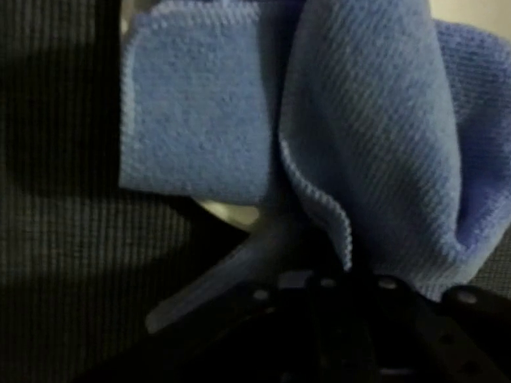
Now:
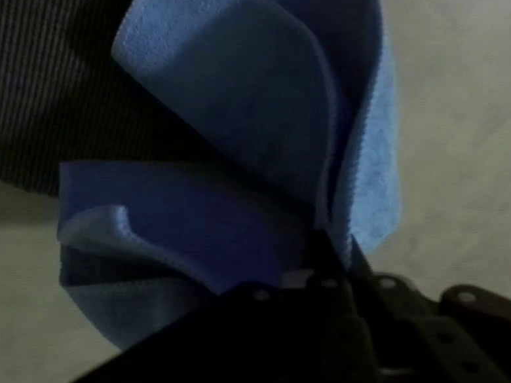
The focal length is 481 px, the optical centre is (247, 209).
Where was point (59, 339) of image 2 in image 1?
out of view
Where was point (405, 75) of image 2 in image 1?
out of view
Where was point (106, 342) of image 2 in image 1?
out of view
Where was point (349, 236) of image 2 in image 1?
on the gripper
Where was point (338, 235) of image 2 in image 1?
on the gripper
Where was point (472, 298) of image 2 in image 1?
on the gripper
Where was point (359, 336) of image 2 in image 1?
on the gripper
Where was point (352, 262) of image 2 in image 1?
on the gripper
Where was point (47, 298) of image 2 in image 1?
out of view
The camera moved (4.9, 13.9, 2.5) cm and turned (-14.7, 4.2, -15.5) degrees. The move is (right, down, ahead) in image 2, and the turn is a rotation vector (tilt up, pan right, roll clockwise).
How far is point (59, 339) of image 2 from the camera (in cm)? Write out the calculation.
In image 1: out of view, so can't triangulate
Depth by eye ≈ 33.5 cm
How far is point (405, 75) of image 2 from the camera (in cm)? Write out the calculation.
In image 1: out of view, so can't triangulate
Depth by eye ≈ 25.8 cm
